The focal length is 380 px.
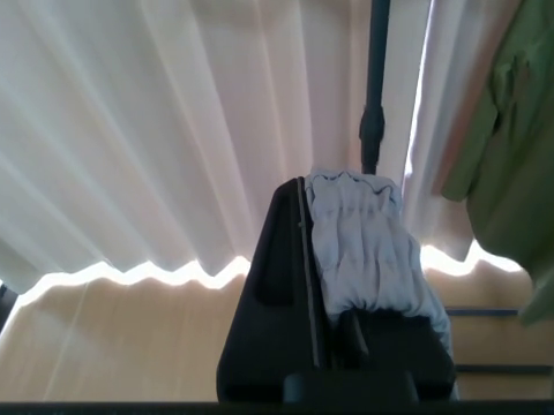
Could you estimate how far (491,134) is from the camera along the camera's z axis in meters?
0.69

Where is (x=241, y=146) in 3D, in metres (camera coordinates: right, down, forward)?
(-0.081, -0.138, 0.853)

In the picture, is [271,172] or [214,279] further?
[214,279]

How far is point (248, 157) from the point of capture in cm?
87.7

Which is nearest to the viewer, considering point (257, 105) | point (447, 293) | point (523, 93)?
point (523, 93)

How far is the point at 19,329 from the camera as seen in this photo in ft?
4.24

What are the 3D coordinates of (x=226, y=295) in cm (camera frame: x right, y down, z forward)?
(-16.9, 29.5, 125.6)

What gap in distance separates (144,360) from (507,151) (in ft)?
3.65

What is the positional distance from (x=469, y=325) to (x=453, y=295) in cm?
9.8

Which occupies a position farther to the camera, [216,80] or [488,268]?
[488,268]

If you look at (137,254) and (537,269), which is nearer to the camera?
(537,269)

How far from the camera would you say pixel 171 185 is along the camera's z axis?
0.94m

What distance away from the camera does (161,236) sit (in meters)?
1.14

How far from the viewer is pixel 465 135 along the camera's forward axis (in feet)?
2.43

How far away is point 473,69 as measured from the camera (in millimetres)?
665

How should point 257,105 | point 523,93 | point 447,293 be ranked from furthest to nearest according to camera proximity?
point 447,293, point 257,105, point 523,93

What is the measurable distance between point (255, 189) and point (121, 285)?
0.70m

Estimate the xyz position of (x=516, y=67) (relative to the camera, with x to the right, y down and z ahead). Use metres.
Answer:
(0.370, -0.217, 0.565)

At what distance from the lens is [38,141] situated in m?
0.85

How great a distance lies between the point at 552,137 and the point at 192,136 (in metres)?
0.67

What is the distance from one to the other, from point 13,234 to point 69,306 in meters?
0.32

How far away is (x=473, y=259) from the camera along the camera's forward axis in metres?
1.16

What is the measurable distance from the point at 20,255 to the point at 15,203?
0.33 meters
